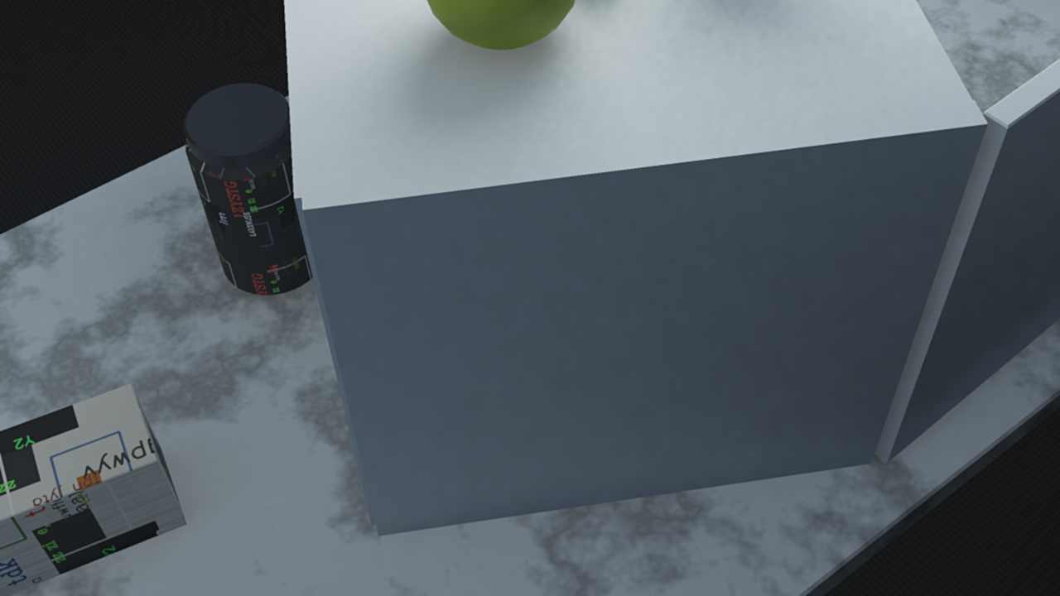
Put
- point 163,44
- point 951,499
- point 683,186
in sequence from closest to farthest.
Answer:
1. point 683,186
2. point 951,499
3. point 163,44

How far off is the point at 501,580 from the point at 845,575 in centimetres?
21.3

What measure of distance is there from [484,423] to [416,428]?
3.8cm

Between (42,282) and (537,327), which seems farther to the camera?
(42,282)

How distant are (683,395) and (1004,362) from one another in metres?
0.264

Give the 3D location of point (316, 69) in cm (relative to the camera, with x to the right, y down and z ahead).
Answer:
(-10.4, -11.1, 61.6)

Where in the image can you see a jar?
(248, 185)

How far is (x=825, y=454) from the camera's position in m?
0.787

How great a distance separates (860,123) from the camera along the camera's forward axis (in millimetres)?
582

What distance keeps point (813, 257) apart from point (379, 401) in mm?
237

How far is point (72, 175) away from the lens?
233.2 centimetres

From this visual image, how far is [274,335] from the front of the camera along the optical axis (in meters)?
0.881

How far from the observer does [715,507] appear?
0.786 metres

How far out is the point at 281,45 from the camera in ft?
8.397

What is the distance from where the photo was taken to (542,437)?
723 mm

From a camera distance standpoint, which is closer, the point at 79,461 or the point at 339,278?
the point at 339,278

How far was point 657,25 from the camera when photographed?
2.074ft

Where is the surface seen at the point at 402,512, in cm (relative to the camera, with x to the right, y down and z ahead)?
(-7.7, 12.9, 76.2)
